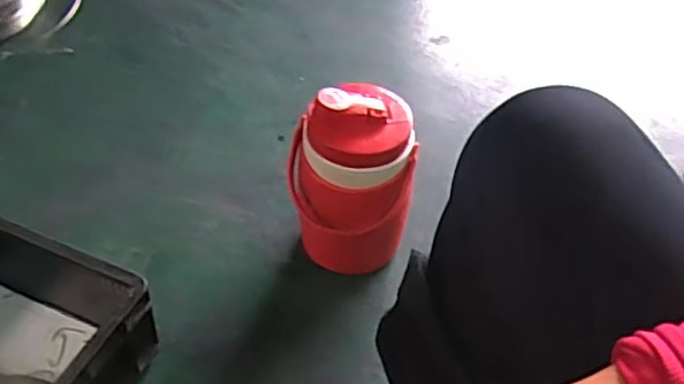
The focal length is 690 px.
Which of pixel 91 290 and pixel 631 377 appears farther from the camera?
pixel 91 290

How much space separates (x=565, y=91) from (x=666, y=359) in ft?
0.560

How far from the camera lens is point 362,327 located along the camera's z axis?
78.0 centimetres

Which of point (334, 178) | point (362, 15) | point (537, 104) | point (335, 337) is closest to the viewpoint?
point (537, 104)

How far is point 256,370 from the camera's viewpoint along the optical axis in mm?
722

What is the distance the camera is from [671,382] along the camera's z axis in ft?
0.998

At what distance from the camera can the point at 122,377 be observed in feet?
2.198

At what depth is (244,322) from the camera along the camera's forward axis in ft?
2.509

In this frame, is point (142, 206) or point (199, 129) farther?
point (199, 129)

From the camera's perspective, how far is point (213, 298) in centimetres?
78.5

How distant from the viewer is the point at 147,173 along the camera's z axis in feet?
2.921

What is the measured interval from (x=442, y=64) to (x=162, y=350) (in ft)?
2.080

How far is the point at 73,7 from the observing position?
115.4 centimetres

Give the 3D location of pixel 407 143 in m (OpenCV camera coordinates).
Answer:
(0.065, -0.050, 0.684)

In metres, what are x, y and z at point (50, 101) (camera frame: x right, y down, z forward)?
(-0.417, -0.130, 0.983)

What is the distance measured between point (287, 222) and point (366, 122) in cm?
23.2

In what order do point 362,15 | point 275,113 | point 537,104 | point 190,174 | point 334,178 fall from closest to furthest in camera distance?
point 537,104 < point 334,178 < point 190,174 < point 275,113 < point 362,15

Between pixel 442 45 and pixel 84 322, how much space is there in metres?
0.706

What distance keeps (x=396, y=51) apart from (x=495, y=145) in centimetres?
72.1

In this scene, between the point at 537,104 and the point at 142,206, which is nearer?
the point at 537,104

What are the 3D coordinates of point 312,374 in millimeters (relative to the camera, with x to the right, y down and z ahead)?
(-31, 191, 727)

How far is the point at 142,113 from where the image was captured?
3.171 ft

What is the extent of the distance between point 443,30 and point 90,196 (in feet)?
2.099
